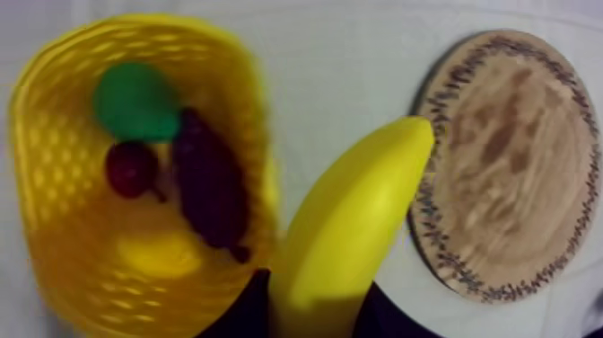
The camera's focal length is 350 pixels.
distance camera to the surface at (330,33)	31.2 centimetres.
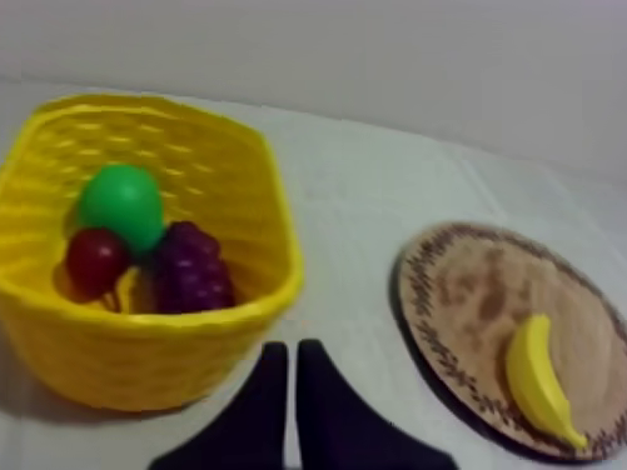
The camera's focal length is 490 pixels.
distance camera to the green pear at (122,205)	33.3 centimetres.
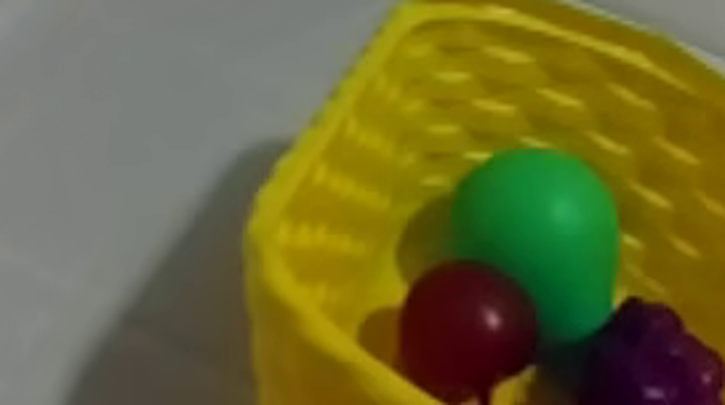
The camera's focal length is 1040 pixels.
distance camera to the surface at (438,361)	33.6 centimetres.
